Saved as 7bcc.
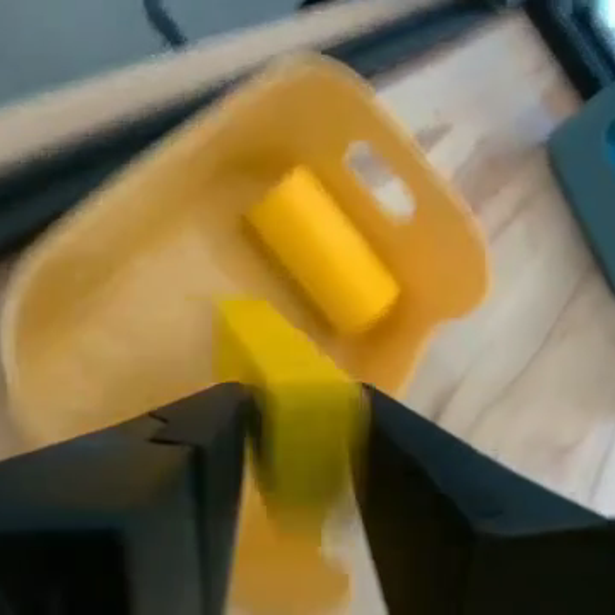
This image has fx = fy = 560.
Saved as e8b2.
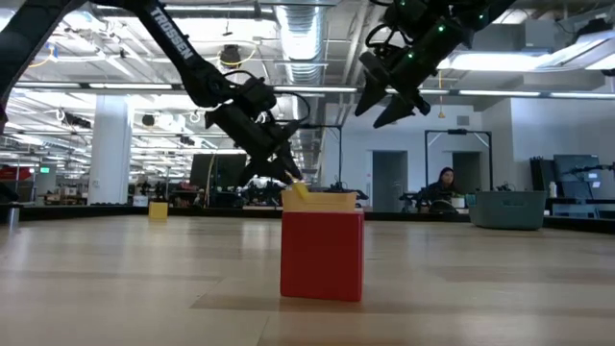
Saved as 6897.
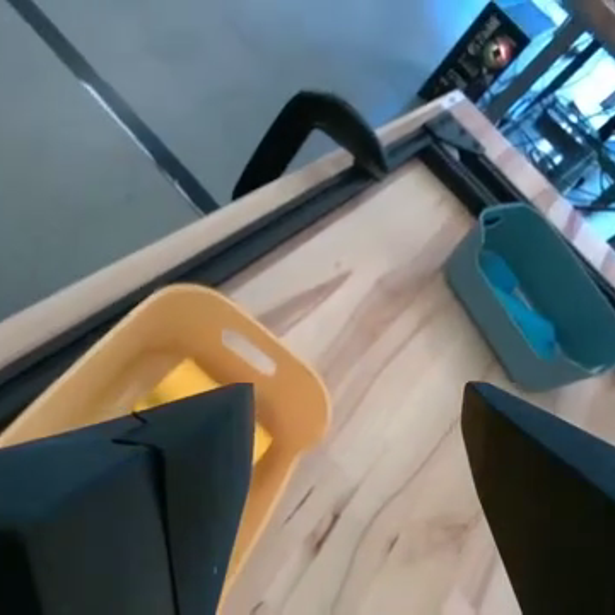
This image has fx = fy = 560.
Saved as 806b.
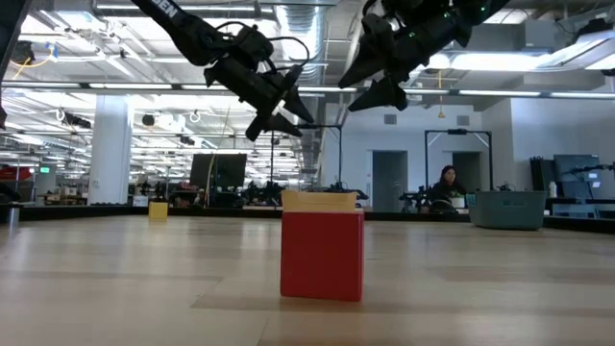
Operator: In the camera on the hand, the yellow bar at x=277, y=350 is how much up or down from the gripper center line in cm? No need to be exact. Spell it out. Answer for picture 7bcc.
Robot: up one centimetre
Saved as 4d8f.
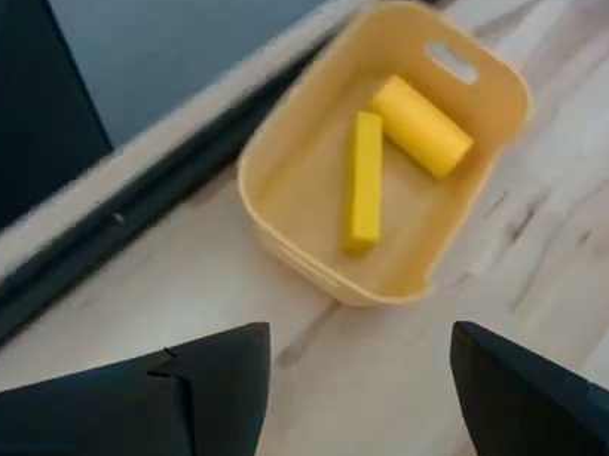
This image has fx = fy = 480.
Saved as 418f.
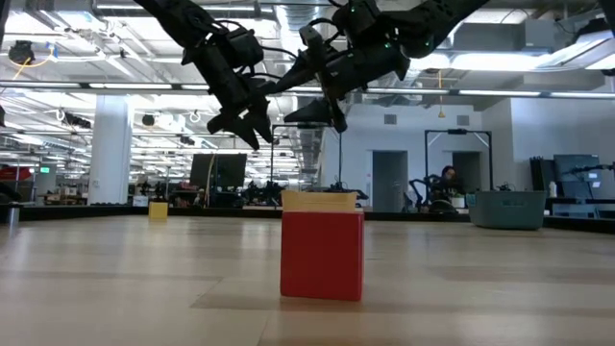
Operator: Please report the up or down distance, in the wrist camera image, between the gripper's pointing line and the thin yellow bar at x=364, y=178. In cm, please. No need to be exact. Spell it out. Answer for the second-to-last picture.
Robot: up one centimetre
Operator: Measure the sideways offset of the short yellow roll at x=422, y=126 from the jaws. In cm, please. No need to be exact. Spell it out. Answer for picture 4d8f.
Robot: right five centimetres
